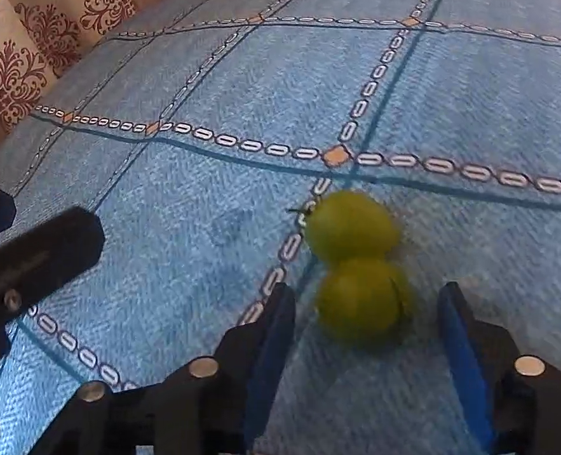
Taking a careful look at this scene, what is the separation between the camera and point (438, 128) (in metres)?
0.161

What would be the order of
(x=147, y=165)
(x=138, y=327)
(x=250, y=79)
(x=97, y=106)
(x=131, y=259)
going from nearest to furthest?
(x=138, y=327) < (x=131, y=259) < (x=147, y=165) < (x=250, y=79) < (x=97, y=106)

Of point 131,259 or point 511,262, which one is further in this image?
point 131,259

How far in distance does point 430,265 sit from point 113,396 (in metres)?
0.108

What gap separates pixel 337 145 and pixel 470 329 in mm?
114

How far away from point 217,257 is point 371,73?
12.9 cm

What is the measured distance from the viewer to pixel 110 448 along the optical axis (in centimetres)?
6.4

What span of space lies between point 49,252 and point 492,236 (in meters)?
0.141

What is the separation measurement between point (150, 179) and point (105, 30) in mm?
346

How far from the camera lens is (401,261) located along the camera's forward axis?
13.4cm

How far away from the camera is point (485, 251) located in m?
0.124

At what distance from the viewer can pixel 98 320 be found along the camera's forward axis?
0.164 m

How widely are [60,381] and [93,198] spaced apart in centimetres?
10.7

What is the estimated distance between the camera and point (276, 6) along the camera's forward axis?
297mm

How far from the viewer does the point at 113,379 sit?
0.146 meters

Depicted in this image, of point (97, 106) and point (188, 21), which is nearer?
point (97, 106)

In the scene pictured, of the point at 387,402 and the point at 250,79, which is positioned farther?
the point at 250,79

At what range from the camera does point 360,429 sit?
0.350 feet

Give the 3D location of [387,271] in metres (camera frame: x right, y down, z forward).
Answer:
(0.031, 0.013, 0.111)

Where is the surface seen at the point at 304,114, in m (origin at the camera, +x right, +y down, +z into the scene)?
(0.011, -0.059, 0.198)

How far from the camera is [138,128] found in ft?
0.789

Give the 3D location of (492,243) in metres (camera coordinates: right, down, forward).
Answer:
(0.074, 0.007, 0.124)

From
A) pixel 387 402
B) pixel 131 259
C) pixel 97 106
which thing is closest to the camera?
pixel 387 402
